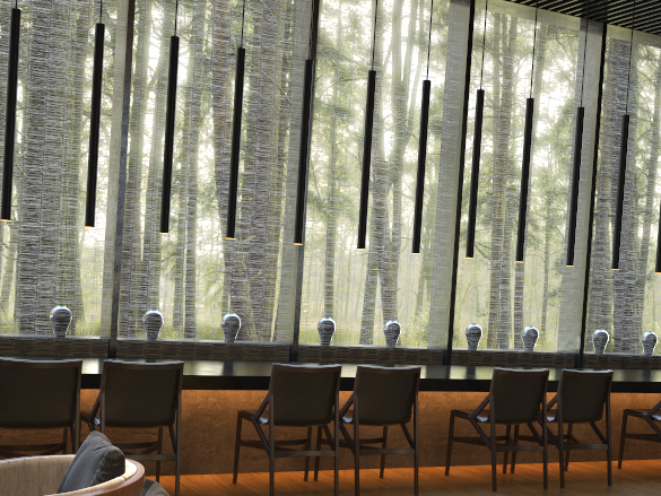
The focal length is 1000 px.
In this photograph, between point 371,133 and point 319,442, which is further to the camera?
point 371,133

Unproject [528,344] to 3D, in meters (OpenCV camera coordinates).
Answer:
(1.87, 0.91, 9.38)

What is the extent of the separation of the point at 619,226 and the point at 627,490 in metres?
2.30

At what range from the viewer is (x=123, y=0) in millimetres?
7664

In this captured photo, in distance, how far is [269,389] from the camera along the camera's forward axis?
19.7 feet

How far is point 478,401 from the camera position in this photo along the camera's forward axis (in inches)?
297

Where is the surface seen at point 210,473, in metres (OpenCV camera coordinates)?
(-0.80, 1.51, 6.61)

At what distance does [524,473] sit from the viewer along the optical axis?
730 cm

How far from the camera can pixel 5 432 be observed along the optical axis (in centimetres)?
605

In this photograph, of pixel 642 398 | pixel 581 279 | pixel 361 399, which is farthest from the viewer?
pixel 581 279

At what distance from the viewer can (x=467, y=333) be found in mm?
9114

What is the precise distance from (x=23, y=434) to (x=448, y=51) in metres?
4.95

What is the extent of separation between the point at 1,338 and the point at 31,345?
21cm

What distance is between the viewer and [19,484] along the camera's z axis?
3.86 metres

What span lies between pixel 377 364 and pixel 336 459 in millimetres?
1884

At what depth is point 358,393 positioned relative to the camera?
20.6ft

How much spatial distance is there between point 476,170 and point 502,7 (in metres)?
2.40

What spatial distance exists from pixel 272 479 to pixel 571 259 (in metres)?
3.31

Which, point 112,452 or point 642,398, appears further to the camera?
point 642,398

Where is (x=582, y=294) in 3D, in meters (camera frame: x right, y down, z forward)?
(2.41, 0.44, 9.52)

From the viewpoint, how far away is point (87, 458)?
3711 mm

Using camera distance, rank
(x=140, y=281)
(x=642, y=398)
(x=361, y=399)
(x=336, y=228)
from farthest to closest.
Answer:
(x=336, y=228)
(x=140, y=281)
(x=642, y=398)
(x=361, y=399)

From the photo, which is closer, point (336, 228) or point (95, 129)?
point (95, 129)
